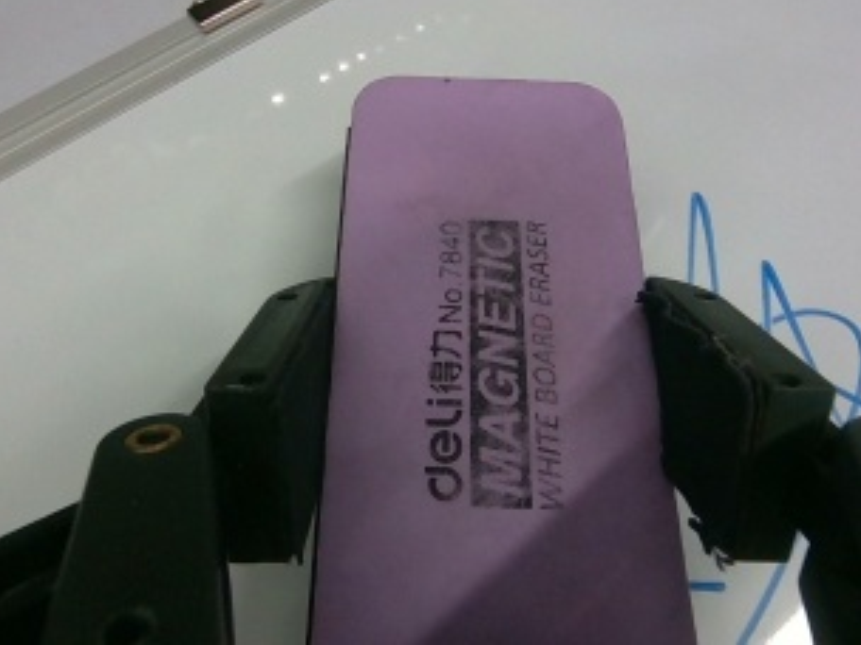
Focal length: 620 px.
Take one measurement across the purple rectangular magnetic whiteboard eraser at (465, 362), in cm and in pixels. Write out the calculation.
Actual size ≈ 4.4 cm
Opposite edges: (335, 362), (649, 362)
Apparent size = 649 − 335 = 314 px
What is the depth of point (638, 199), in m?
0.140
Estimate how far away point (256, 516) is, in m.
0.071
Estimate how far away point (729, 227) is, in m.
0.136
